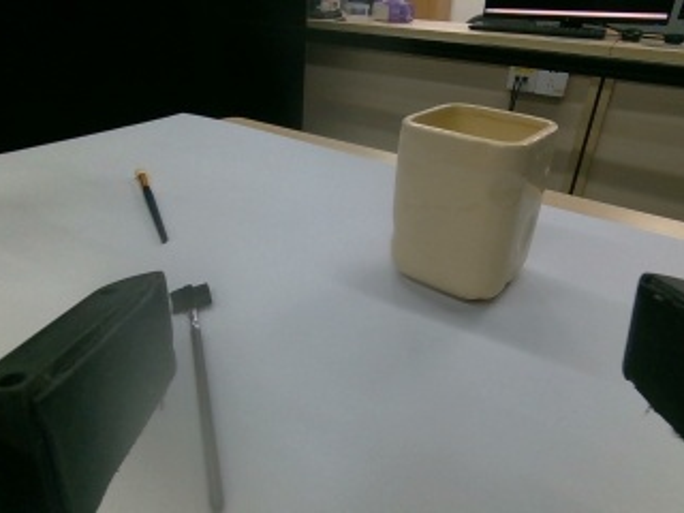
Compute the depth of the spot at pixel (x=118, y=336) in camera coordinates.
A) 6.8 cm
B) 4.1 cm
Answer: A) 6.8 cm
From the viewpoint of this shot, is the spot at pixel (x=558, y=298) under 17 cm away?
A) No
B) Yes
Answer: A) No
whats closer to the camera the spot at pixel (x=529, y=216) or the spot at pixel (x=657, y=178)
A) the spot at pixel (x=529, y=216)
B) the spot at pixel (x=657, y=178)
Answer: A) the spot at pixel (x=529, y=216)
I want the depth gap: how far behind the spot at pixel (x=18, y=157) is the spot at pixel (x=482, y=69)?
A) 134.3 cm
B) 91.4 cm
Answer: B) 91.4 cm
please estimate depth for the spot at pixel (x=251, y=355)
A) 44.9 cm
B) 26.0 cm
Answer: B) 26.0 cm
